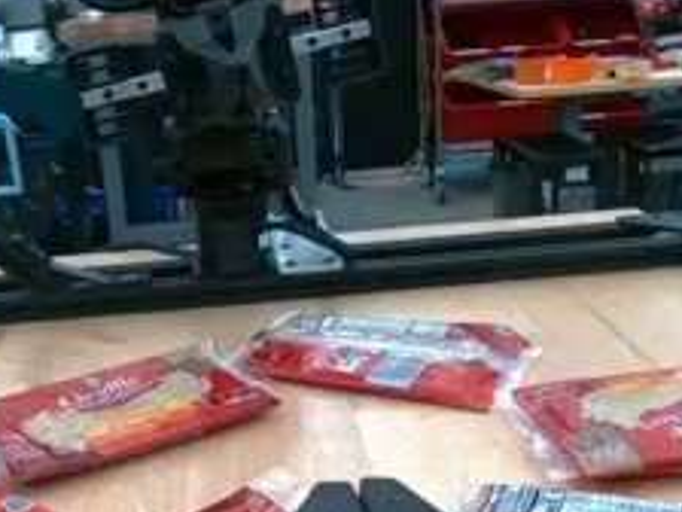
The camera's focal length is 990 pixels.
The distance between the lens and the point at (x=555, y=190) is 290.7 cm.
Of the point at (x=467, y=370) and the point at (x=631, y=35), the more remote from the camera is the point at (x=631, y=35).
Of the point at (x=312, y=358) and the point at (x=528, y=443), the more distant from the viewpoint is the point at (x=312, y=358).
